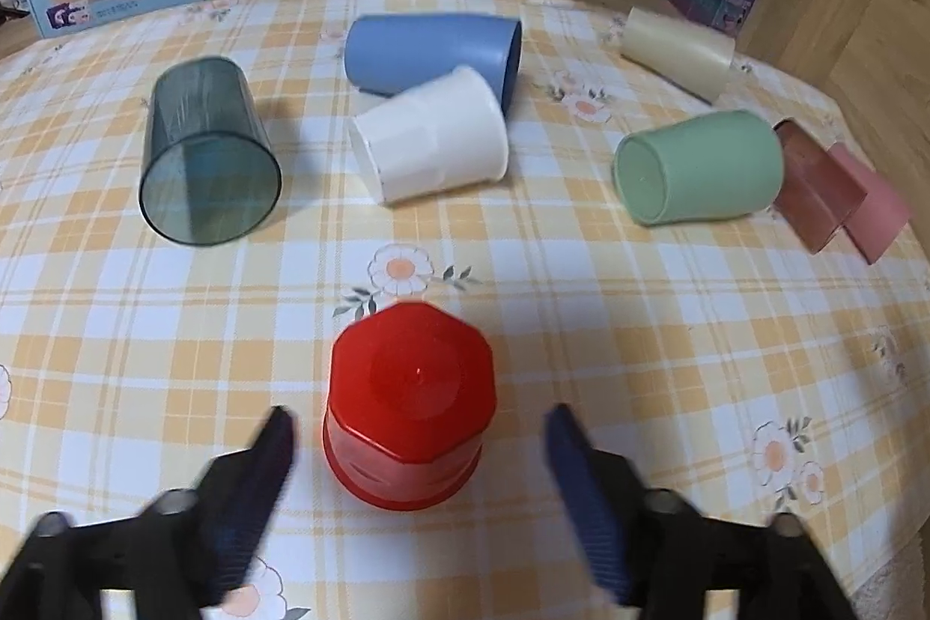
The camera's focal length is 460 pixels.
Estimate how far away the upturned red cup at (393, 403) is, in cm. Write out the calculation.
Real span ≈ 4.5 cm
Endpoints: (327, 395), (493, 417)
Span in the image = √((493 − 327)² + (417 − 395)²) = 167 px
Depth = focal length × real span ÷ span in the image = 460 × 4.5 ÷ 167 = 12.4 cm
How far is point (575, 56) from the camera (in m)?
0.36
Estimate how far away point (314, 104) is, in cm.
28.8
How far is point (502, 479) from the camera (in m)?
0.17
